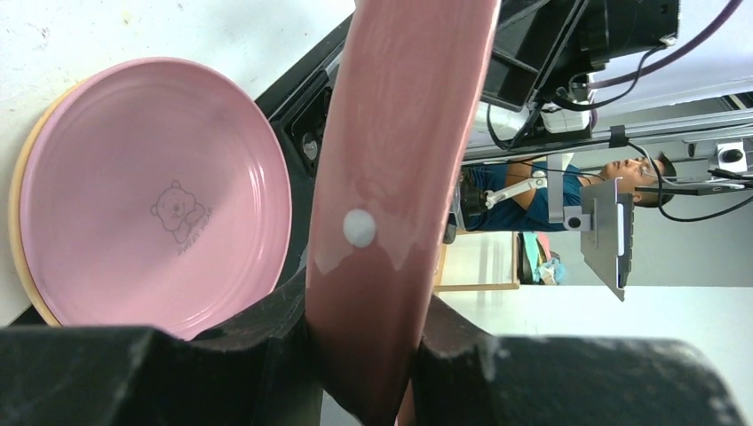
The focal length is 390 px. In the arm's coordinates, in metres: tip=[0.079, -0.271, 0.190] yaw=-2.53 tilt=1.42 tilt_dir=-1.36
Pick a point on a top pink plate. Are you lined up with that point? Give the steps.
Top pink plate: at (155, 190)
Where the gripper would land if lowered straight down: (91, 274)
Error right in the image ≈ 0.035 m
Error up in the image ≈ 0.060 m
Image right, in the arm's axes = (cos(yaw), sin(yaw)) = (cos(-2.53), sin(-2.53)) = (-0.819, -0.574)
Image up, in the arm's axes = (-sin(yaw), cos(yaw)) = (0.574, -0.819)
Move = error right * image right + error up * image up = 0.035 * (-0.819, -0.574) + 0.060 * (0.574, -0.819) = (0.006, -0.069) m
Target = tip + move = (0.079, -0.271) + (0.006, -0.069) = (0.085, -0.340) m
Distance to move = sqrt(0.006^2 + (-0.069)^2) = 0.069 m
Lined up (within 0.02 m)? 0.069 >= 0.02, so no
